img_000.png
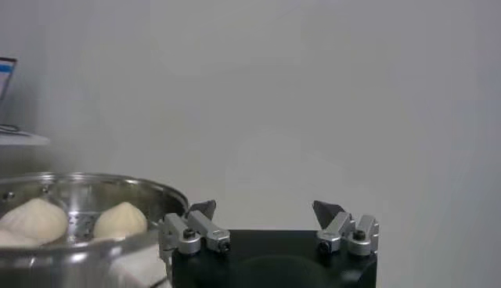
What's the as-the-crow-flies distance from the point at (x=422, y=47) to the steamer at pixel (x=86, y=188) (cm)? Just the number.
65.6
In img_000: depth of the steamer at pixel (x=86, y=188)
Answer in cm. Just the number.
46.2
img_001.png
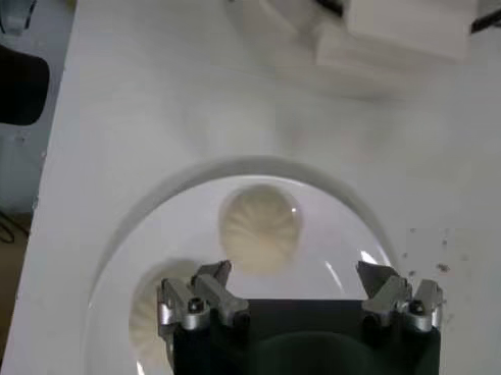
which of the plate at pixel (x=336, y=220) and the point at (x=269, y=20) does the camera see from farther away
plate at pixel (x=336, y=220)
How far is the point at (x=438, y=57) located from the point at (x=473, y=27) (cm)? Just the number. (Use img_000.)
6.5
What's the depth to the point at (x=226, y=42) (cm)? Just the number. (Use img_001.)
38.0
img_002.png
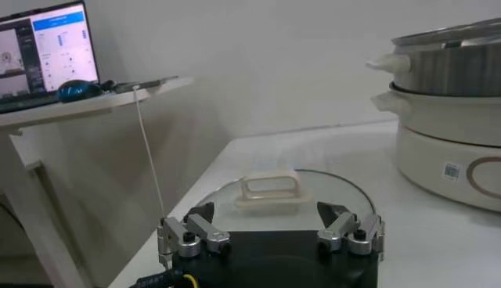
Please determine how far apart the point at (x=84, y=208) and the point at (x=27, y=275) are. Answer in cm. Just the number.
51.0
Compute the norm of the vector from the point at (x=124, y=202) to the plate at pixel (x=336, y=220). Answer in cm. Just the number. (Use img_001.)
22.1
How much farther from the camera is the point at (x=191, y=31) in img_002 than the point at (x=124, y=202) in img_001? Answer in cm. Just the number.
38.7
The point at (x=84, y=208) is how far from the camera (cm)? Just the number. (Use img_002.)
107.1
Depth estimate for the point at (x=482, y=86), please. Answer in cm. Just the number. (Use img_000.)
41.3
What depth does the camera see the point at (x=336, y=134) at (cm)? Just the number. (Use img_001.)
38.2
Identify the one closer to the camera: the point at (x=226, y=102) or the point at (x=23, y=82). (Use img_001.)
point at (x=226, y=102)
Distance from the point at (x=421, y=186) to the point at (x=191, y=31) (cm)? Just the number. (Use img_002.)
68.4
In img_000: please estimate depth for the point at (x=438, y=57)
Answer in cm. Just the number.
44.1
